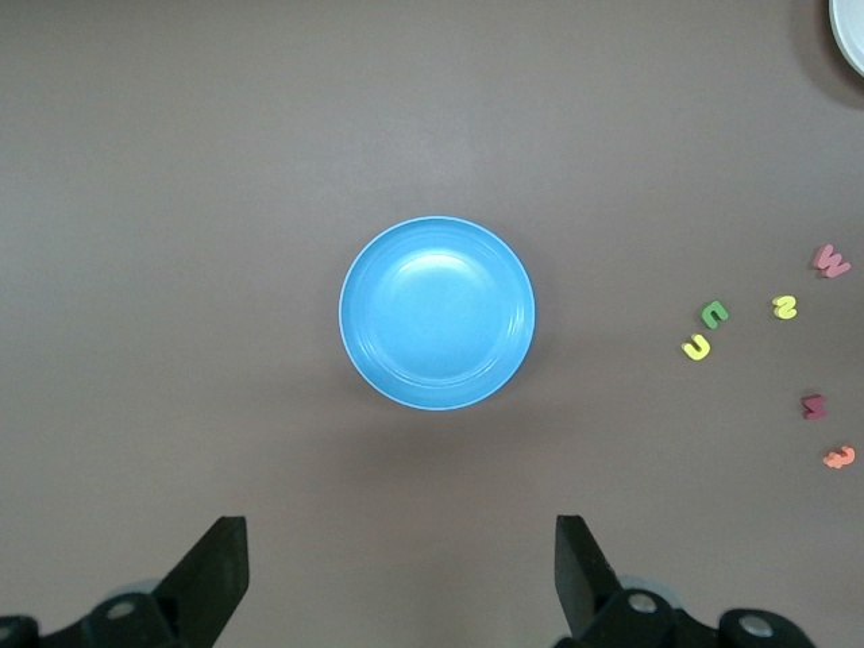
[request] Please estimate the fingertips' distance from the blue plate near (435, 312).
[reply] ~38.9cm
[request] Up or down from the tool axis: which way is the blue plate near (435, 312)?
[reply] up
